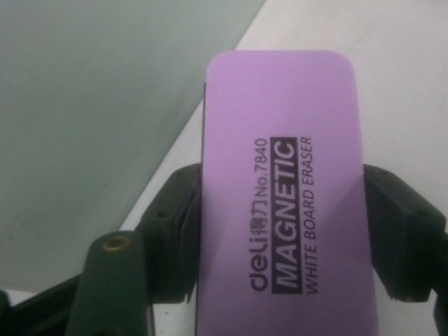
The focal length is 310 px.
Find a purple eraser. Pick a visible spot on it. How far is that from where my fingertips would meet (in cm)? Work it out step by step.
Where the fingertips would meet: pixel (276, 188), depth ≈ 11.4 cm
Purple eraser: pixel (286, 280), depth ≈ 7.6 cm
Ahead = object depth − fingertip depth = 7.6 − 11.4 = -3.8 cm
Right of the fingertips ≈ -0.1 cm
Down from the fingertips ≈ 2.1 cm
Total distance = √(ahead² + right² + down²) = √((-3.8)² + (-0.1)² + 2.1²) = 4.3 cm
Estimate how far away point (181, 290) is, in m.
0.069
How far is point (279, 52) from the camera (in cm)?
9.1
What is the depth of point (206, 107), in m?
0.087
